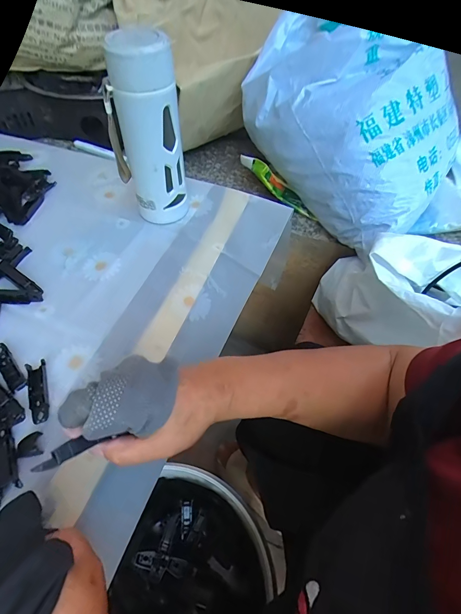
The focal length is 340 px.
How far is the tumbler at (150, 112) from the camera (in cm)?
42.1
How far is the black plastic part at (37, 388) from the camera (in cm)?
33.4
